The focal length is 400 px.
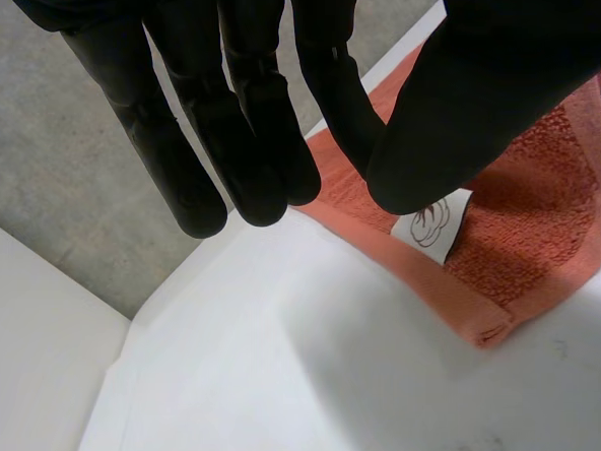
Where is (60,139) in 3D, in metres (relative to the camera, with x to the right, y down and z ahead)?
(-0.344, -0.123, 0.576)

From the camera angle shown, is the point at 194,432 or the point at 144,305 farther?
the point at 144,305

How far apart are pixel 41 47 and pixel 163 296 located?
378mm

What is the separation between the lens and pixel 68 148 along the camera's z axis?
0.581 meters

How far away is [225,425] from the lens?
21.6 centimetres

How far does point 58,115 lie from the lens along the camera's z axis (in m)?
0.569

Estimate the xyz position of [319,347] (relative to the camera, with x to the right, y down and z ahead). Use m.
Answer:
(0.010, 0.063, 0.205)

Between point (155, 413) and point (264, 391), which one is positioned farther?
point (155, 413)

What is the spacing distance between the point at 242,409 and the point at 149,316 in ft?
1.191

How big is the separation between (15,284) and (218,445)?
425mm

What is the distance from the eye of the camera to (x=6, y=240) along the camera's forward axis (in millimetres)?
558

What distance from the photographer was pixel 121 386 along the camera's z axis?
0.393 meters

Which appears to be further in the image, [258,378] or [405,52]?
[405,52]

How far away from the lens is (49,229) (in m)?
0.597

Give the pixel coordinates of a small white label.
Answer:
(428, 224)

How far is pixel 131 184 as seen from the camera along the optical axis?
2.006ft

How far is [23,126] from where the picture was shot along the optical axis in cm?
56.1

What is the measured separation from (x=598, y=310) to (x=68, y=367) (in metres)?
0.493
